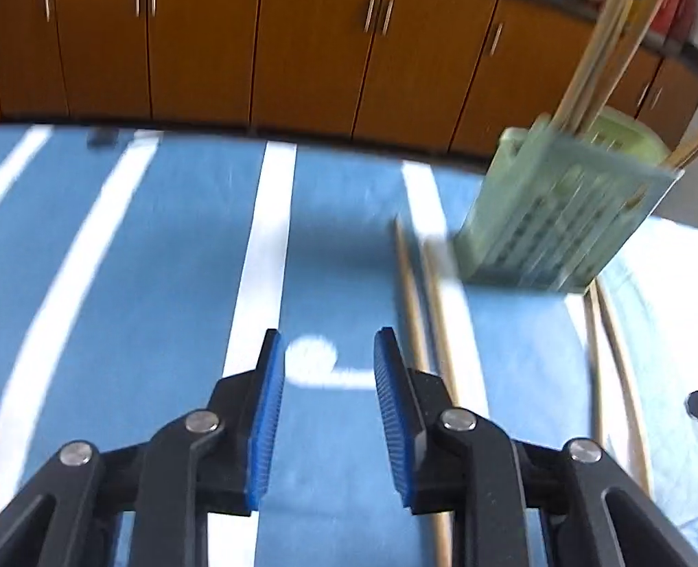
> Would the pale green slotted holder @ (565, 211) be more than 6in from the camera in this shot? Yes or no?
yes
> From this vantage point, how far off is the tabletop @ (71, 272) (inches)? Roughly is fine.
Its depth is about 9in.
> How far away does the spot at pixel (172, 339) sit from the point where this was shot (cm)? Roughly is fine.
It's about 23cm away.
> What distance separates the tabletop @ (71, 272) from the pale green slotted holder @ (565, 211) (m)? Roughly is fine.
Just about 0.33m.
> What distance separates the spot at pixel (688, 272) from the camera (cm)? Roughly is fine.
About 39cm from the camera.
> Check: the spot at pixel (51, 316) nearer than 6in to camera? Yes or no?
no
